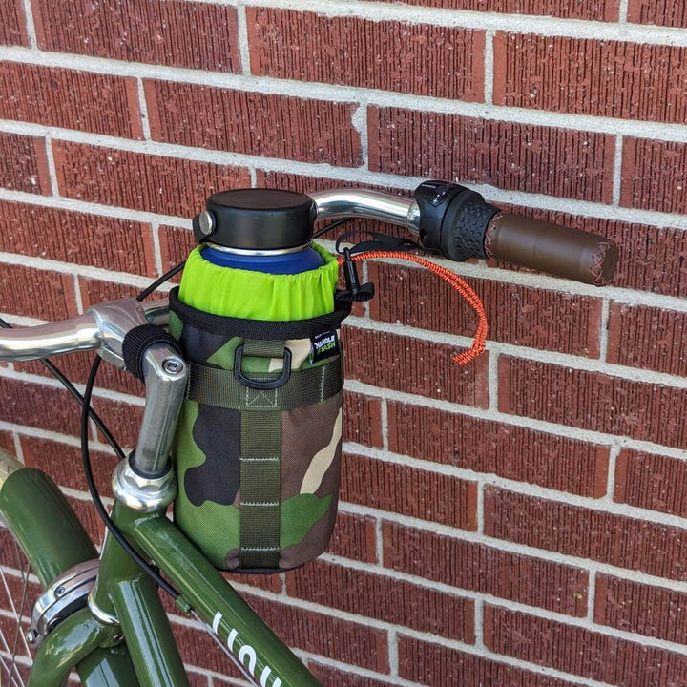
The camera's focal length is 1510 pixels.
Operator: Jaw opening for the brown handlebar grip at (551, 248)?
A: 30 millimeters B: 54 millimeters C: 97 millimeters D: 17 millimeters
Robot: A
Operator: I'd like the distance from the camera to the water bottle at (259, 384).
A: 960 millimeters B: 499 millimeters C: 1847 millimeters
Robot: A
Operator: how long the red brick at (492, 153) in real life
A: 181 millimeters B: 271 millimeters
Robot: A
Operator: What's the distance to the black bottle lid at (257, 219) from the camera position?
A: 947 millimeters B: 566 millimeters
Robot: A
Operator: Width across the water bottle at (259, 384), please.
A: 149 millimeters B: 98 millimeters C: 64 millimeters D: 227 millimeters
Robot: B
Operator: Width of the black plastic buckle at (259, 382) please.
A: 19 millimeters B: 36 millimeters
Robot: B
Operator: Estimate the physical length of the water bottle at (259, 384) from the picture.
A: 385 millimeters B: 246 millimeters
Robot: B
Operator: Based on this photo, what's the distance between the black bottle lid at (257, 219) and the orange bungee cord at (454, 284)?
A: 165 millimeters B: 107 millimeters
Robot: A
